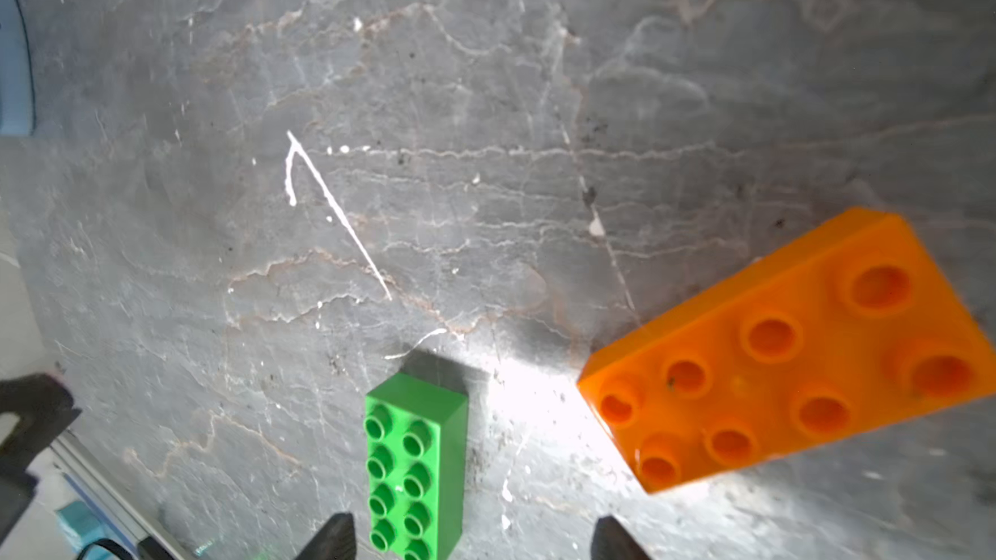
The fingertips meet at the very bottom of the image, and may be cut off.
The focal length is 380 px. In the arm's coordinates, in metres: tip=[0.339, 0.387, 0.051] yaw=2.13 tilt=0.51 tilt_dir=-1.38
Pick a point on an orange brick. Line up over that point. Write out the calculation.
Orange brick: pixel (836, 342)
Going straight down, the gripper lands at: (536, 447)
Offset right in the image ≈ 0.062 m
Offset up in the image ≈ 0.052 m
Image right, in the arm's axes = (cos(yaw), sin(yaw)) = (cos(2.13), sin(2.13)) = (-0.531, 0.848)
Image up, in the arm's axes = (-sin(yaw), cos(yaw)) = (-0.848, -0.531)
Move = offset right · image right + offset up · image up = 0.062 · (-0.531, 0.848) + 0.052 · (-0.848, -0.531) = (-0.077, 0.025) m
New position = tip + move = (0.339, 0.387) + (-0.077, 0.025) = (0.262, 0.412) m
Distance to move = √((-0.077)² + 0.025²) = 0.081 m
Lined up to begin with (within 0.02 m)? 0.081 ≥ 0.02, so no
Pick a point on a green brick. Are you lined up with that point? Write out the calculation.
Green brick: pixel (416, 415)
Going straight down, the gripper lands at: (536, 447)
Offset right in the image ≈ -0.035 m
Offset up in the image ≈ 0.011 m
Image right, in the arm's axes = (cos(yaw), sin(yaw)) = (cos(2.13), sin(2.13)) = (-0.531, 0.848)
Image up, in the arm's axes = (-sin(yaw), cos(yaw)) = (-0.848, -0.531)
Move = offset right · image right + offset up · image up = -0.035 · (-0.531, 0.848) + 0.011 · (-0.848, -0.531) = (0.009, -0.036) m
New position = tip + move = (0.339, 0.387) + (0.009, -0.036) = (0.348, 0.351) m
Distance to move = √(0.009² + (-0.036)²) = 0.037 m
Lined up (within 0.02 m)? 0.037 ≥ 0.02, so no
